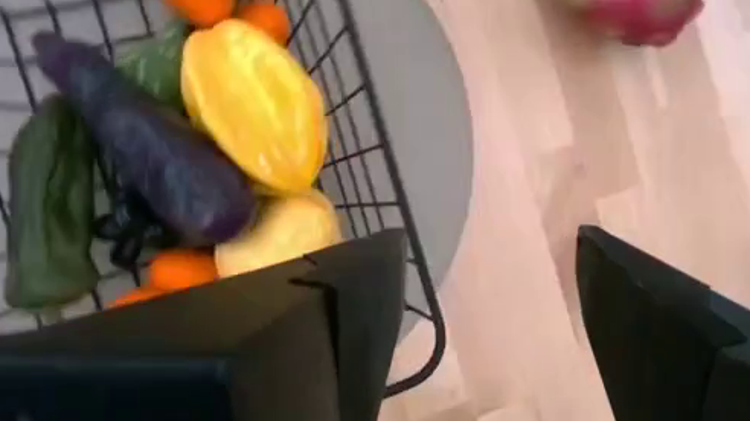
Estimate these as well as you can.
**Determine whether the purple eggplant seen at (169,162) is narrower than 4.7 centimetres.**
Yes

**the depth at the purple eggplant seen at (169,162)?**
239 millimetres

